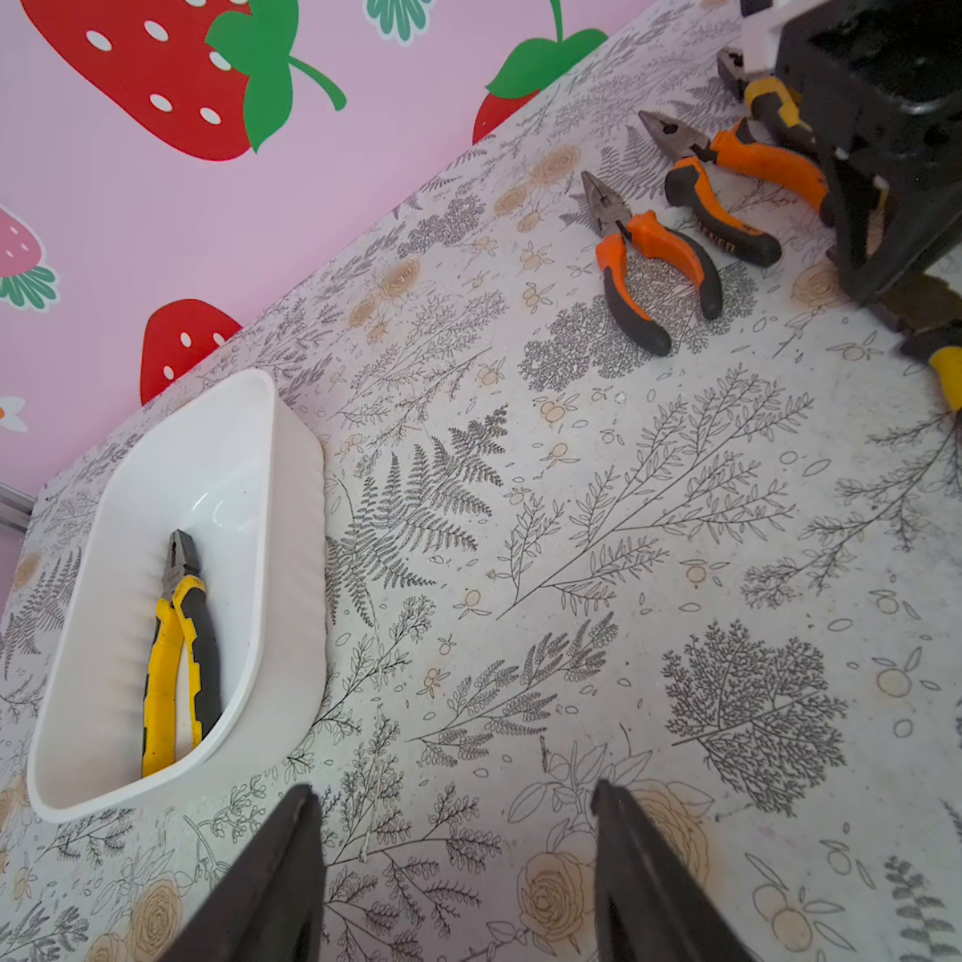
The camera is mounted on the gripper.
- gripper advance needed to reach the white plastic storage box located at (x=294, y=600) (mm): 163
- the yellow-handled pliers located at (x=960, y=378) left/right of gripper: right
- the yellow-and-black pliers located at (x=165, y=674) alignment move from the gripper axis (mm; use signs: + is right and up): (-190, -154)
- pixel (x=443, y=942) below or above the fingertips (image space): below
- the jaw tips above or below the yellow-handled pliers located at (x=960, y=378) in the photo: below
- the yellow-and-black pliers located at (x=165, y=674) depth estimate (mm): 335
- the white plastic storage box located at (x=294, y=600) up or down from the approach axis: down
